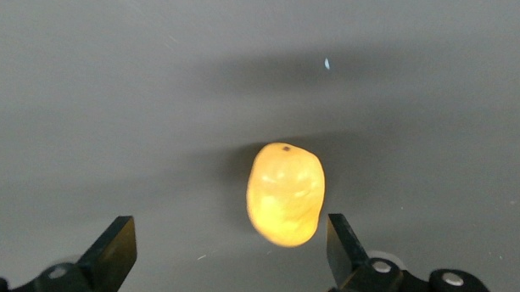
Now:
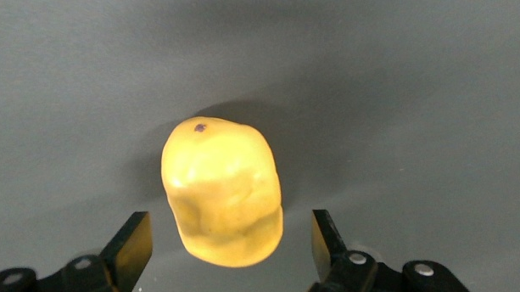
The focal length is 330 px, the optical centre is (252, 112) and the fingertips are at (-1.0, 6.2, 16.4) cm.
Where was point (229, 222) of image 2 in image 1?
[292, 207]
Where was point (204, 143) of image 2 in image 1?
[288, 158]
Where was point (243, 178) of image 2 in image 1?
[306, 183]
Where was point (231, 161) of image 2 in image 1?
[301, 172]
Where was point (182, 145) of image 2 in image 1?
[274, 157]
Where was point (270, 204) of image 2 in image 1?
[317, 202]
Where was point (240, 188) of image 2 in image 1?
[304, 188]
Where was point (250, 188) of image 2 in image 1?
[309, 189]
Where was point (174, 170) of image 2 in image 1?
[267, 170]
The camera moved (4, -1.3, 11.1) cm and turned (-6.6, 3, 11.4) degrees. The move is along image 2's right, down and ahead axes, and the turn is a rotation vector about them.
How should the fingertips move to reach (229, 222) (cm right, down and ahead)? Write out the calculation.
In image 1: (292, 207)
Lens distortion: small
Without the rotation = (292, 207) rotated by (6.6, -3, -11.4) degrees = (288, 159)
Disparity in y = 159 - 222 = -63 px
Pixels from centre = 159 - 112 = 47 px
Depth = (focal length * move down - pixels from centre * move ahead) / disparity = (330 * (-1.3) - 47 * 11.1) / (-63) = (-429 - 521.7) / (-63) = -950.7 / (-63) = 15.1 cm
Right of the camera = (x - centre x) * depth / focal length = (229 - 252) * 15.1 / 330 = -1.1 cm
Down from the camera = (y - centre y) * depth / focal length = (222 - 112) * 15.1 / 330 = 5.0 cm
From the fingertips = (right, down, depth) - fingertips = (-1.1, 5.0, 15.1) - (-1.0, 6.2, 16.4) = (-0.1, -1.2, -1.3) cm
Would the fingertips close on that exact spot? maybe
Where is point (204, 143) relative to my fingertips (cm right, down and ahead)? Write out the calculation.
In image 1: (288, 158)
Lens distortion: small
Without the rotation = (288, 158) rotated by (6.6, -3, -11.4) degrees = (275, 114)
Disparity in x = 275 - 204 = 71 px
Pixels from centre = 275 - 252 = 23 px
Depth = (focal length * move right - pixels from centre * move ahead) / disparity = (330 * 4 - 23 * 11.1) / 71 = (1320 - 255.3) / 71 = 1064.7 / 71 = 15.0 cm
Right of the camera = (x - centre x) * depth / focal length = (204 - 252) * 15.0 / 330 = -2.2 cm
Down from the camera = (y - centre y) * depth / focal length = (143 - 112) * 15.0 / 330 = 1.4 cm
From the fingertips = (right, down, depth) - fingertips = (-2.2, 1.4, 15.0) - (-1.0, 6.2, 16.4) = (-1.2, -4.8, -1.4) cm
Would the fingertips close on that exact spot? no
